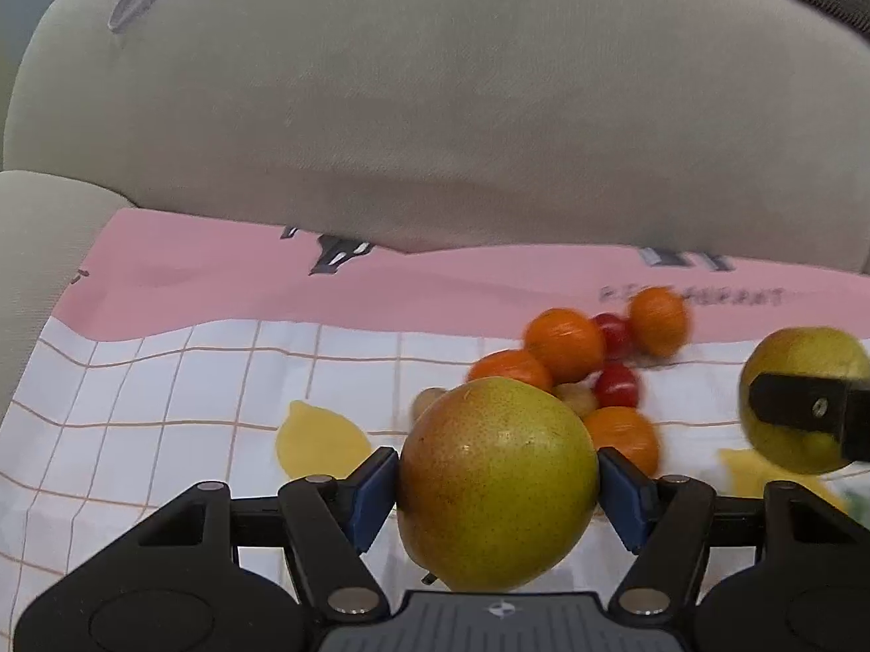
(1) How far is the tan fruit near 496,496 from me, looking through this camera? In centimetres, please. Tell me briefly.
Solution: Looking through the camera, the tan fruit near 496,496 is about 11.8 centimetres away.
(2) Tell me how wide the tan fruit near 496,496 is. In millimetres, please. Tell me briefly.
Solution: Edge to edge, the tan fruit near 496,496 spans 54 millimetres.
